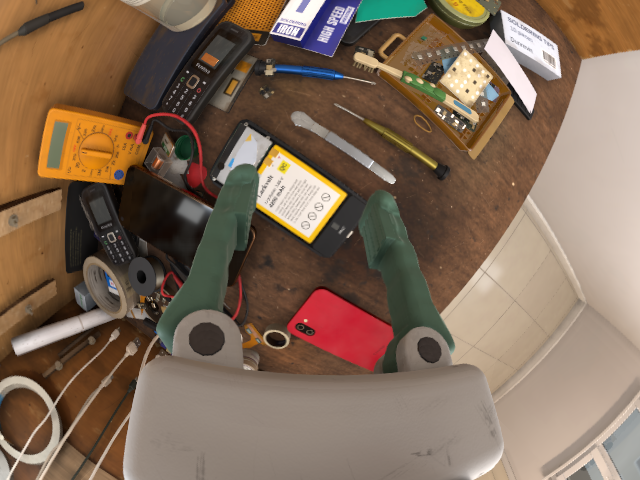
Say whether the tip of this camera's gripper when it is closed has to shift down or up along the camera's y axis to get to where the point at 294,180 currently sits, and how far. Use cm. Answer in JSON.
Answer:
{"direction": "up", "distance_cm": 3.3}

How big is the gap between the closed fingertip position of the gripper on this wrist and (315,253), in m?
0.114

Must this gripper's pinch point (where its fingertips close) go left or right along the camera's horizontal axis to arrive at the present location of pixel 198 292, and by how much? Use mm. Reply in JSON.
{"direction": "left", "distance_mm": 31}

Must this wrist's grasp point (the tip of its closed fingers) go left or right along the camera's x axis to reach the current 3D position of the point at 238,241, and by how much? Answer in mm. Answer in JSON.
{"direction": "left", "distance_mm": 32}

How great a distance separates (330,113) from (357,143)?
0.038 m

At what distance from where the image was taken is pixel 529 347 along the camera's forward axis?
1.296 metres

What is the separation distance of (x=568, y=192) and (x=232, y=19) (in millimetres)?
1038

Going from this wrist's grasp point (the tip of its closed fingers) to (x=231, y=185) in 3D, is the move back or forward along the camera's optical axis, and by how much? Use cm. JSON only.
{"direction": "back", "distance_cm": 2.6}

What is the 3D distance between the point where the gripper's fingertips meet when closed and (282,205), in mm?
98

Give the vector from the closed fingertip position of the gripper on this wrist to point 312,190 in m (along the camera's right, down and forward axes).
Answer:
(-0.003, -0.023, 0.087)

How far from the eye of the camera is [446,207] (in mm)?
227

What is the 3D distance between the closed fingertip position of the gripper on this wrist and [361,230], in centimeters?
3.4

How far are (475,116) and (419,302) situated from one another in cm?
20.4

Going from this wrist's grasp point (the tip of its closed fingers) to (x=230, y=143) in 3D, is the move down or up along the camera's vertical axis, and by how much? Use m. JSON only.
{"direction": "up", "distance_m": 0.070}

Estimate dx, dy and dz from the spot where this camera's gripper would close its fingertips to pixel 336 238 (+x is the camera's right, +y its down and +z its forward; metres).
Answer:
(0.020, 0.021, 0.102)

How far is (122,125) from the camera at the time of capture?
0.163 m

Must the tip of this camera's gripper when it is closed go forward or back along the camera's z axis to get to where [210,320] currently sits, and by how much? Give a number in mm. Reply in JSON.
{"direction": "back", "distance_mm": 78}

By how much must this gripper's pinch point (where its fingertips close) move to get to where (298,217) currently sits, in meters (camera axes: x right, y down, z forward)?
(-0.016, 0.001, 0.096)

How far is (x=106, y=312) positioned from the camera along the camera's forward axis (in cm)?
25.8

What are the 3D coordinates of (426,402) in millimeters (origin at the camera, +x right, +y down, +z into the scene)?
(23, 35, 40)
